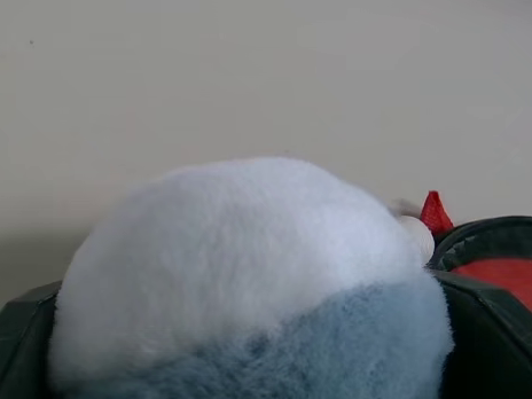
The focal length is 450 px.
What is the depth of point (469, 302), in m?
0.07
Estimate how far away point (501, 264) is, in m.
0.13
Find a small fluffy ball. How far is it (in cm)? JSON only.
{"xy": [244, 328], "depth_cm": 6.2}
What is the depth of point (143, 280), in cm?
6.6
